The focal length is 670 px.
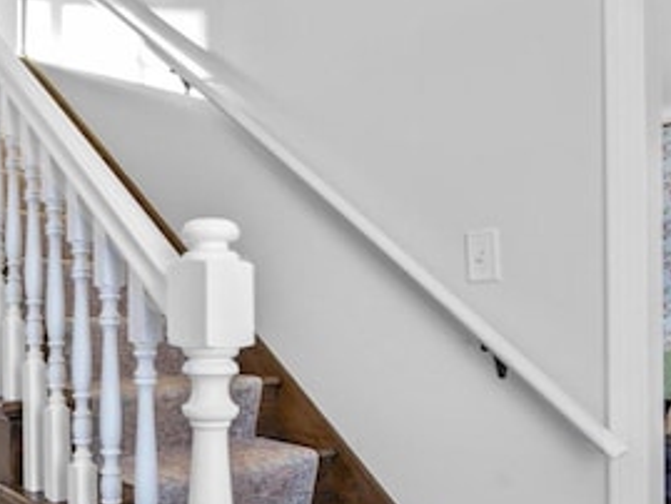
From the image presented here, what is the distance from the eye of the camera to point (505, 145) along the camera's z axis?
5.21ft

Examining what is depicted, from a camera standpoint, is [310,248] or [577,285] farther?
[310,248]

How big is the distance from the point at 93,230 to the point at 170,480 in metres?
0.59

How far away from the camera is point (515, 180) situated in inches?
61.8

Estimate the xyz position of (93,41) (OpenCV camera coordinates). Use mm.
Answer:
(-1013, -879, 2708)

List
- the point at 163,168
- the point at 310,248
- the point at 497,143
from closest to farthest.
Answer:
the point at 497,143, the point at 310,248, the point at 163,168

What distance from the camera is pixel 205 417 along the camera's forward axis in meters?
0.89

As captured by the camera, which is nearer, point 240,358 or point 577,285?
point 577,285

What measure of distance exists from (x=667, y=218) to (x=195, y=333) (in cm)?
510

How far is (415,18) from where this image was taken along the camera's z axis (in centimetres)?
173

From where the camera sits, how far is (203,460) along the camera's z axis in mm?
890

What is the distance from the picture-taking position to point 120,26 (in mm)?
2580

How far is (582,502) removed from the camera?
4.77ft

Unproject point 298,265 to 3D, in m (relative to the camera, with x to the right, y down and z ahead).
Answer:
(-0.12, 0.04, 1.94)

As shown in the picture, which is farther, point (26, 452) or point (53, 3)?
point (53, 3)

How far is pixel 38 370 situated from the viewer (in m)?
1.29

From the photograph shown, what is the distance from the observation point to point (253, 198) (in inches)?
81.5

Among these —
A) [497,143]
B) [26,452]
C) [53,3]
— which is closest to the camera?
[26,452]

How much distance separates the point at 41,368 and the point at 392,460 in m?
0.90

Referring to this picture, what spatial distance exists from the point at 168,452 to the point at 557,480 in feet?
2.89

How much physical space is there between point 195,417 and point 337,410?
0.99 m

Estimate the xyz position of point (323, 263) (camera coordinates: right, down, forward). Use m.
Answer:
(-0.05, 0.03, 1.87)

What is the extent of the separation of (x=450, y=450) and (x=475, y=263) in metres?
0.43
